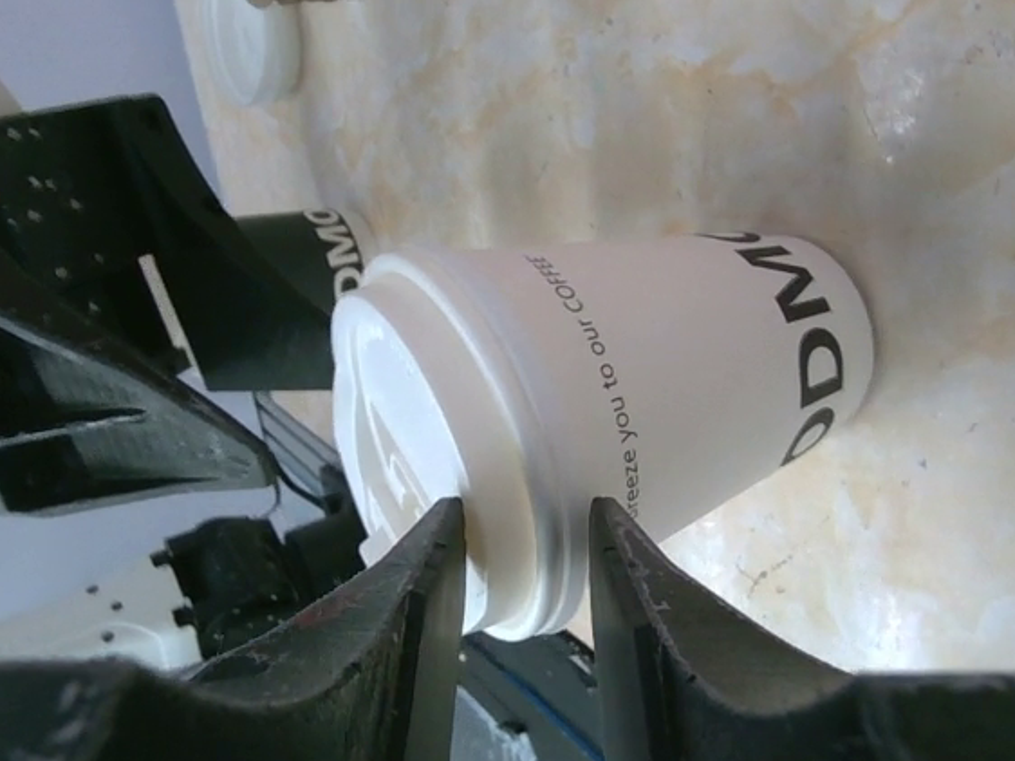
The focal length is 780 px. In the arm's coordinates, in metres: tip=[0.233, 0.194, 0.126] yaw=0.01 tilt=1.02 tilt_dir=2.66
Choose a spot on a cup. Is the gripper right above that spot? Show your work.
Cup: at (625, 371)
Where the gripper would land: (755, 420)
Error right in the picture ≈ -0.002 m
Error up in the picture ≈ 0.022 m
Picture right, in the arm's axes = (cos(yaw), sin(yaw)) = (cos(0.01), sin(0.01)) = (1.000, 0.010)
Picture up, in the arm's axes = (-sin(yaw), cos(yaw)) = (-0.010, 1.000)
Move = error right * picture right + error up * picture up = -0.002 * (1.000, 0.010) + 0.022 * (-0.010, 1.000) = (-0.002, 0.022) m
Target = tip + move = (0.233, 0.194) + (-0.002, 0.022) = (0.231, 0.216) m
Distance to move = sqrt((-0.002)^2 + 0.022^2) = 0.022 m
Lined up (within 0.02 m)? 0.022 >= 0.02, so no
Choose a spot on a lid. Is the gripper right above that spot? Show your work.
Lid: at (253, 33)
Where the gripper would land: (755, 420)
Error right in the picture ≈ -0.424 m
Error up in the picture ≈ 0.075 m
Picture right, in the arm's axes = (cos(yaw), sin(yaw)) = (cos(0.01), sin(0.01)) = (1.000, 0.010)
Picture up, in the arm's axes = (-sin(yaw), cos(yaw)) = (-0.010, 1.000)
Move = error right * picture right + error up * picture up = -0.424 * (1.000, 0.010) + 0.075 * (-0.010, 1.000) = (-0.425, 0.071) m
Target = tip + move = (0.233, 0.194) + (-0.425, 0.071) = (-0.192, 0.265) m
Distance to move = sqrt((-0.425)^2 + 0.071^2) = 0.431 m
Lined up (within 0.02 m)? 0.431 >= 0.02, so no
